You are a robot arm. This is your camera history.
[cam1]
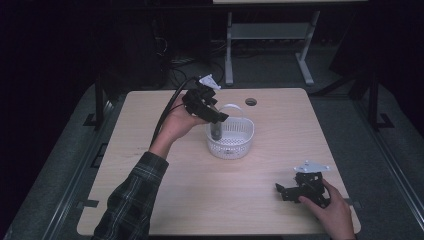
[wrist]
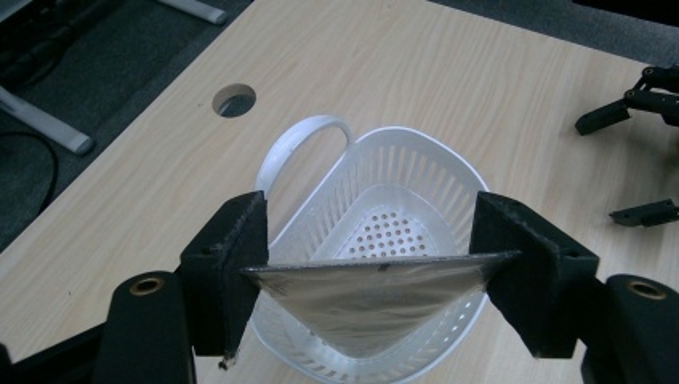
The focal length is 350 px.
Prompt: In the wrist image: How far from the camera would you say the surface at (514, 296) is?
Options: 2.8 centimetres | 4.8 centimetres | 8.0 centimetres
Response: 8.0 centimetres

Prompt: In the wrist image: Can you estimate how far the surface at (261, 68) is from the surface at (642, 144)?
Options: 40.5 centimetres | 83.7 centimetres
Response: 40.5 centimetres

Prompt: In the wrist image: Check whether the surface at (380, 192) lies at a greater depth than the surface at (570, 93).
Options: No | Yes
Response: No

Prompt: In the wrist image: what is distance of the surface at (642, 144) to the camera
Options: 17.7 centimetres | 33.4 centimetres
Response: 33.4 centimetres

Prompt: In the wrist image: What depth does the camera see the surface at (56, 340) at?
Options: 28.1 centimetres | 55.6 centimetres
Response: 28.1 centimetres

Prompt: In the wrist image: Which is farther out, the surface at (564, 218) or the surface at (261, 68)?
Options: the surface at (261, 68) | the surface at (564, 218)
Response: the surface at (261, 68)

